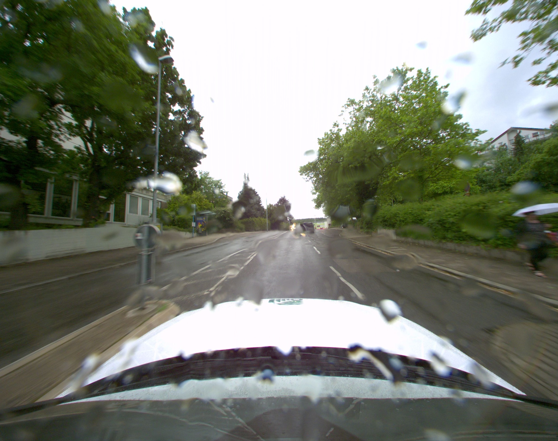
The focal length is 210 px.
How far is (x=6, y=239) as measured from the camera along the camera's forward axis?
24.8 ft

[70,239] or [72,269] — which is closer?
[72,269]

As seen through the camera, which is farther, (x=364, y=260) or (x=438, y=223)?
(x=438, y=223)

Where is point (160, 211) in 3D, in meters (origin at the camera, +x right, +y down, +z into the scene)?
(-12.82, -0.75, 21.95)

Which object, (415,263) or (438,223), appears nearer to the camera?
(415,263)

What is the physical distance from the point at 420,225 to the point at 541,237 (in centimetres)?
710

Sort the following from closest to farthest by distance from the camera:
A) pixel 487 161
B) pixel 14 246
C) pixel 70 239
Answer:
pixel 14 246 < pixel 70 239 < pixel 487 161

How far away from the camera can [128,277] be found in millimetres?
6206

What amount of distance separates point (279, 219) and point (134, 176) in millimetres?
50886

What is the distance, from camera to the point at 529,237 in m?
5.14

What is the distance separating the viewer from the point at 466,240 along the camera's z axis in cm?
854

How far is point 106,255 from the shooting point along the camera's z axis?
9.94 metres

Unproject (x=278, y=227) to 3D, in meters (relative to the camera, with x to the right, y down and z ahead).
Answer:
(-1.55, 2.96, 72.73)

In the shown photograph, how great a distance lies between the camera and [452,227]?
9.16 metres

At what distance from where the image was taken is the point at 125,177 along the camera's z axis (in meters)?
14.1

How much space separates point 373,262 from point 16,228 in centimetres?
1434

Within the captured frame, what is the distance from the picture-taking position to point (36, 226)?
871 cm

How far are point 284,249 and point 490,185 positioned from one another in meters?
53.2

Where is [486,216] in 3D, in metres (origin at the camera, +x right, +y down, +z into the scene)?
(7.36, -0.10, 7.55)

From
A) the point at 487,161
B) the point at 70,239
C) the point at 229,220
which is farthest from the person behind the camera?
the point at 487,161

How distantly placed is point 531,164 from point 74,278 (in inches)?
1665

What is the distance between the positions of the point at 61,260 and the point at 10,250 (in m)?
1.50

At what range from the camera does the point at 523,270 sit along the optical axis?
5516 mm
